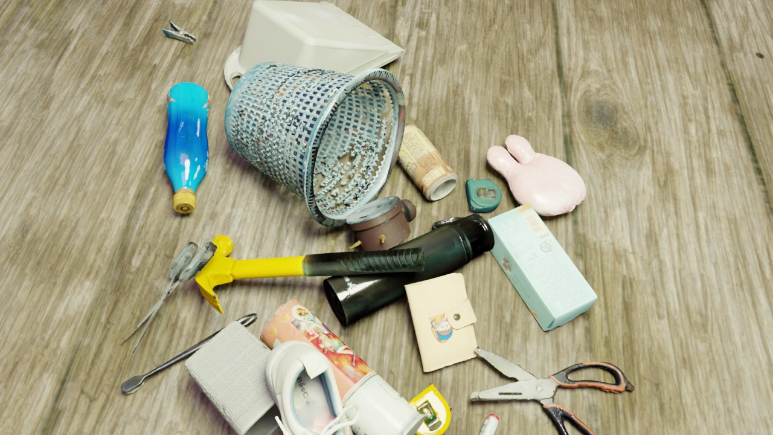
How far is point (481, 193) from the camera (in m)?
0.851
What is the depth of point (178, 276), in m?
0.703
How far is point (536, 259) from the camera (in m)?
0.764
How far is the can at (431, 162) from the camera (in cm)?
86.3
